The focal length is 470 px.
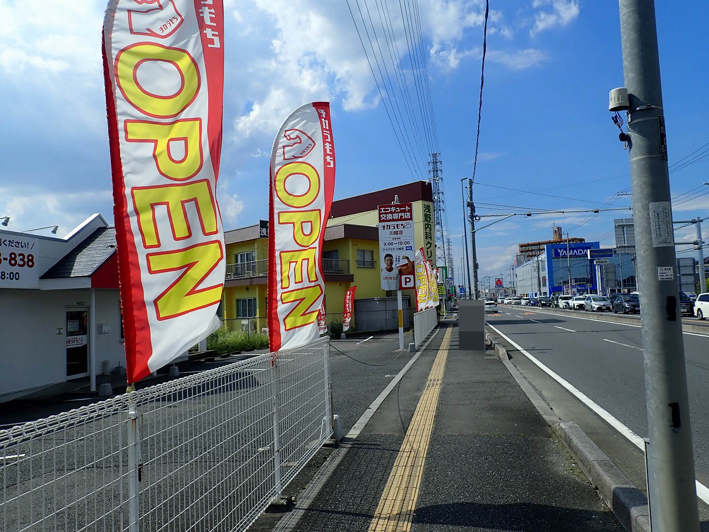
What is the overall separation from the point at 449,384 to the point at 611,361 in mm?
5315

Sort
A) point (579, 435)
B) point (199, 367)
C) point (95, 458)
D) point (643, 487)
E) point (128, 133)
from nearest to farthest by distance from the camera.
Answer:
point (95, 458) < point (128, 133) < point (643, 487) < point (579, 435) < point (199, 367)

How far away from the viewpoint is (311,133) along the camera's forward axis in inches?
235

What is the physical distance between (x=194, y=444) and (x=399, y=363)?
1137cm

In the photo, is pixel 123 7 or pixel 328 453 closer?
pixel 123 7

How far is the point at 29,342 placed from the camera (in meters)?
12.5

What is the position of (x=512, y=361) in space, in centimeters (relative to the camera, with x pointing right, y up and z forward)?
(452, -274, 1352)

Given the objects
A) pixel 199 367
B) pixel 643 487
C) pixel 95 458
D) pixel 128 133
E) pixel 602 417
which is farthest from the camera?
pixel 199 367

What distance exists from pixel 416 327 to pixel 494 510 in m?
15.1

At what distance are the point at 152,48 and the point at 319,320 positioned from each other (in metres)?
4.03

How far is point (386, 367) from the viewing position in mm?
13445

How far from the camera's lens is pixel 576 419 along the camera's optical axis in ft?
22.8

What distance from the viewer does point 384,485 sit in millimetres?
4707

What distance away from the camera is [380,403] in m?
8.54

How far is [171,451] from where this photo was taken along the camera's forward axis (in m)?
3.03

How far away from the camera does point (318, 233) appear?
5672 millimetres

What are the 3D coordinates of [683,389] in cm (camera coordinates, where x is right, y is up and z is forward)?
(199, -75, 286)

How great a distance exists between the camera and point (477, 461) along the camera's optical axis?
17.3ft

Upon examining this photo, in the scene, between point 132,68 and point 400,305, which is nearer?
point 132,68

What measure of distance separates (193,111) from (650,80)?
3091 mm

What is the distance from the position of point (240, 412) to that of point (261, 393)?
1.35ft

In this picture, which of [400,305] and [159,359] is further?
[400,305]

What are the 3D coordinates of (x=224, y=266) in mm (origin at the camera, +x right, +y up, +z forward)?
(-981, -6, 3562)
